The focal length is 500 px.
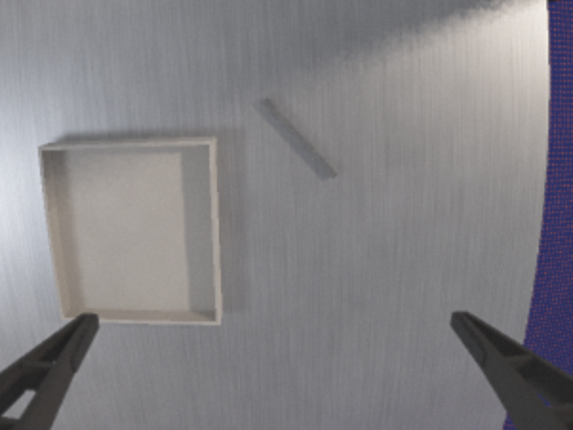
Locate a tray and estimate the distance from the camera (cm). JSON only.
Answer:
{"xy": [134, 229], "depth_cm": 32.8}

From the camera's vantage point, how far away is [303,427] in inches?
15.21

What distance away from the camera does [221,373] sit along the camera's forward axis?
36.7 cm

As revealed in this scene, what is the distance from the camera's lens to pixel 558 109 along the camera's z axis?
3.490ft

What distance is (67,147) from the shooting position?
0.965ft

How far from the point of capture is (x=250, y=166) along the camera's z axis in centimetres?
32.4

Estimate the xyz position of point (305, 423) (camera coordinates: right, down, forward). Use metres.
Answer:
(0.018, 0.169, 0.385)

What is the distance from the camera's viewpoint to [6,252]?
331 mm

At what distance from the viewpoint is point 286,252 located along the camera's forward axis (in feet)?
1.122

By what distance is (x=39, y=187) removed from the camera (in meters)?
0.319
